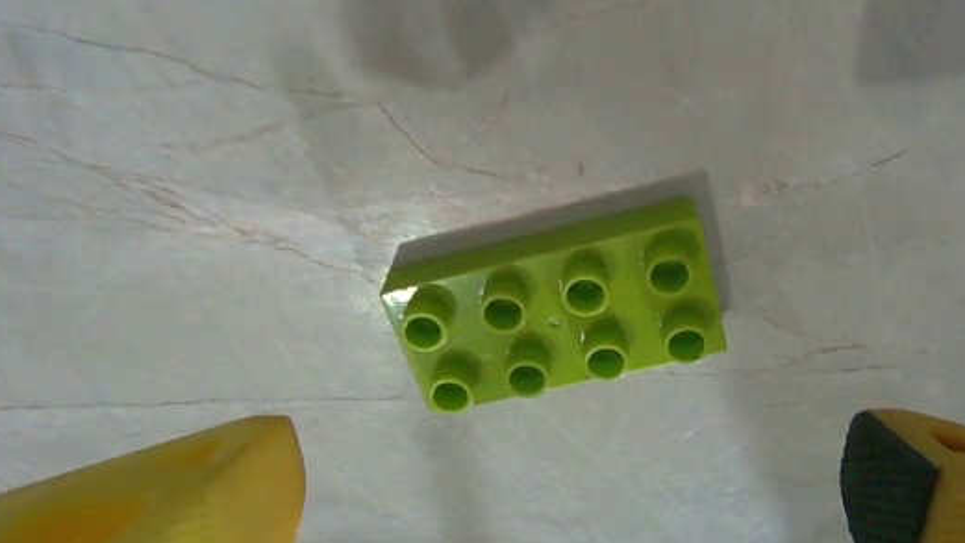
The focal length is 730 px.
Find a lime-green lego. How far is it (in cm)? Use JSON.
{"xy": [604, 297], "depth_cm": 13.7}
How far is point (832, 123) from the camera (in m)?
0.137
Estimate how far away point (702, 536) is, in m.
0.183
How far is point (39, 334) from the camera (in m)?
0.158
